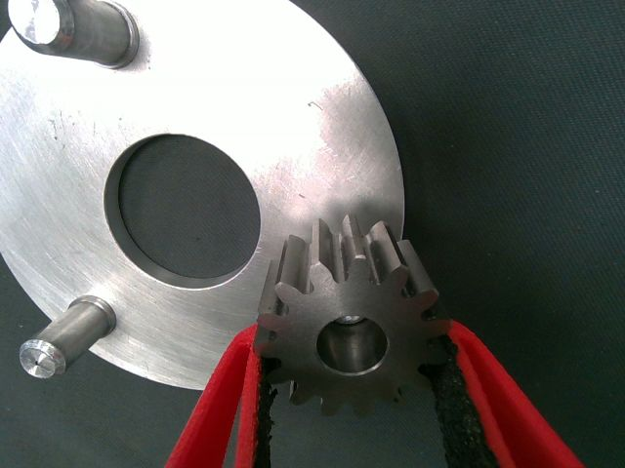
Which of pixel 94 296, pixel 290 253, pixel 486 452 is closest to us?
pixel 486 452

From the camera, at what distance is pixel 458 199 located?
11.4 cm

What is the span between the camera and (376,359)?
8.0cm

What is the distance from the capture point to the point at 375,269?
0.077 m

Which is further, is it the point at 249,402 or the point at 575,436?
the point at 575,436

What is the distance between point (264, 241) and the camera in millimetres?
117

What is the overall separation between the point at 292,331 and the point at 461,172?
0.071 metres

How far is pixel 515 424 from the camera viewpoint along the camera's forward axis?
0.213ft

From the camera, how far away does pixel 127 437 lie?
0.161 m

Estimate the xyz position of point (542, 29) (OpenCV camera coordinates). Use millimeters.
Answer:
(60, -56, 98)

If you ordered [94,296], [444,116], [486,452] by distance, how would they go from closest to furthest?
1. [486,452]
2. [444,116]
3. [94,296]

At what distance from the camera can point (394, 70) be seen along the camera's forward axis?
103 millimetres

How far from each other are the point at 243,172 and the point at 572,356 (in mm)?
128

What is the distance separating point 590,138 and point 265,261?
4.00 inches

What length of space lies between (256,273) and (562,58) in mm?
106

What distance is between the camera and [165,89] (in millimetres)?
103

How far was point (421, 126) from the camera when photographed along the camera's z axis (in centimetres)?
10.8

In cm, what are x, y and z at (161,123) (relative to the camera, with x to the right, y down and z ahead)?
(-4.4, -3.4, 10.7)

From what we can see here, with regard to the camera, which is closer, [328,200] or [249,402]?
[249,402]

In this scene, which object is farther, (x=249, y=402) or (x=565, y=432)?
(x=565, y=432)

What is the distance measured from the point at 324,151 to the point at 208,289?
59 millimetres

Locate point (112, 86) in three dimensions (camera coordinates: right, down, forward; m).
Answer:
(-0.057, -0.043, 0.104)

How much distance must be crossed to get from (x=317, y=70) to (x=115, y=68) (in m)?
0.055
